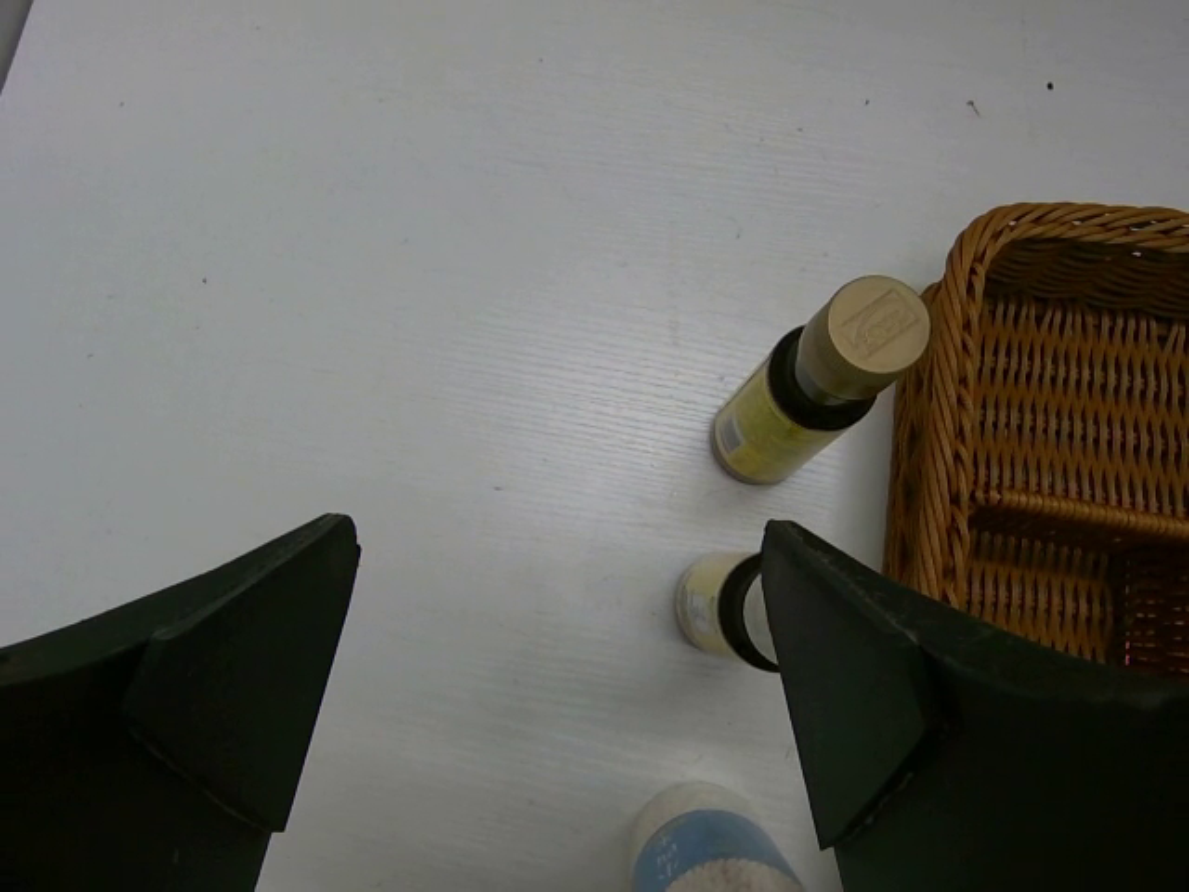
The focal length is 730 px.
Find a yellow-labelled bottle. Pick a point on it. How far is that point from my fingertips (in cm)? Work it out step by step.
Where the fingertips would meet: pixel (554, 535), depth ≈ 14.9 cm
Yellow-labelled bottle: pixel (814, 385), depth ≈ 21.7 cm
Ahead = object depth − fingertip depth = 21.7 − 14.9 = 6.8 cm
Right of the fingertips ≈ 7.5 cm
Down from the fingertips ≈ -3.7 cm
Distance = √(ahead² + right² + down²) = √(6.8² + 7.5² + (-3.7)²) = 10.8 cm
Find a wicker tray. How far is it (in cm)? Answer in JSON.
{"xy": [1037, 506], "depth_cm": 26.8}
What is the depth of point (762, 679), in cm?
31.8
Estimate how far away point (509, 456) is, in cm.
34.0
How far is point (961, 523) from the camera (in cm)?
27.0
